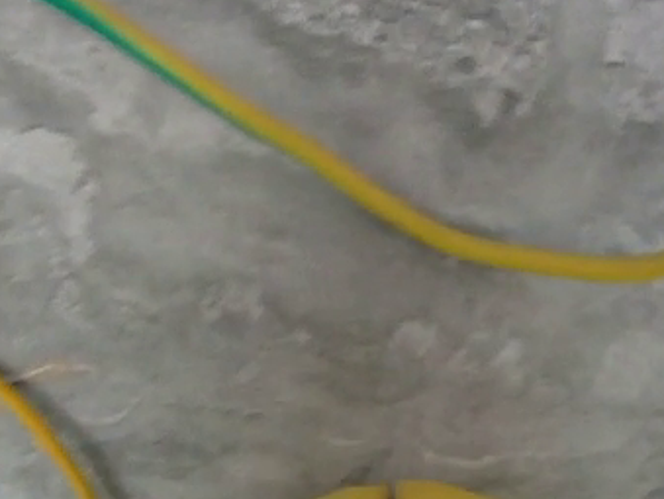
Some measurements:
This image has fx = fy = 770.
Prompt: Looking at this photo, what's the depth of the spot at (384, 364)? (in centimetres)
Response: 9.4 cm

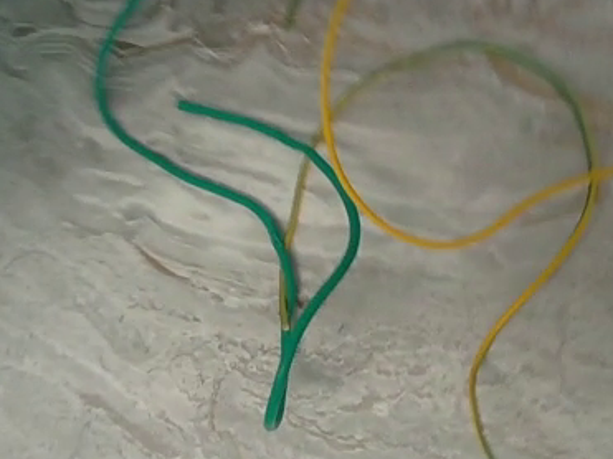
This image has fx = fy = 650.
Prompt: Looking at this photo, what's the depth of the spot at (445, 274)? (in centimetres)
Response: 18.1 cm

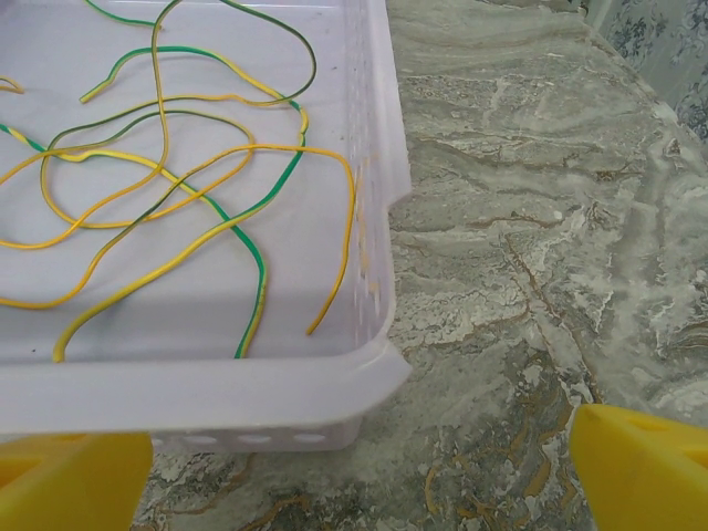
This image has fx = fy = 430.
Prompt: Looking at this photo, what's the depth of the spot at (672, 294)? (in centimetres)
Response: 17.9 cm

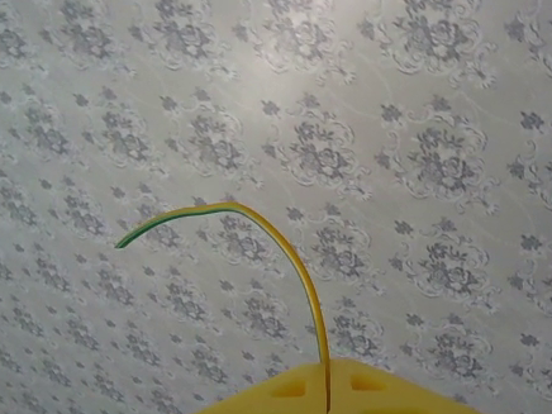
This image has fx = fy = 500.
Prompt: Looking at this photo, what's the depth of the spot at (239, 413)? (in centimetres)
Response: 7.3 cm

